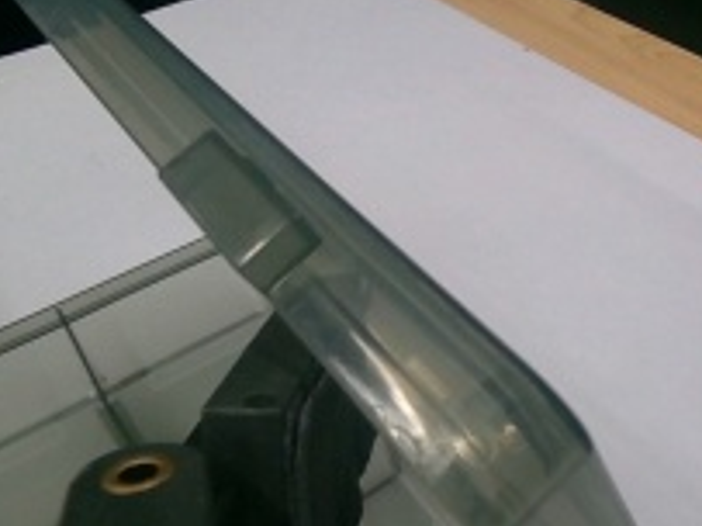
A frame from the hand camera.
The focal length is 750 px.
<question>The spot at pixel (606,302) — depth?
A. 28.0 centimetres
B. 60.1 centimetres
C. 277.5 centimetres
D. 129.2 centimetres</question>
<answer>A</answer>
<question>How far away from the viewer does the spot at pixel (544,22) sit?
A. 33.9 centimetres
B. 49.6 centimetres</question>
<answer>B</answer>
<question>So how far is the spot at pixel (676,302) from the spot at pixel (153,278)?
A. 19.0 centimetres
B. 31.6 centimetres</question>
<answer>A</answer>
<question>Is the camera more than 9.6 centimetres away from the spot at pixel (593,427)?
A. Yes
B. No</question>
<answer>A</answer>
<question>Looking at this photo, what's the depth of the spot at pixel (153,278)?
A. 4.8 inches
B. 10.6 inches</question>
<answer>B</answer>
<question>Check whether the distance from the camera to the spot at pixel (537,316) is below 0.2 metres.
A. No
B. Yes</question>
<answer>A</answer>
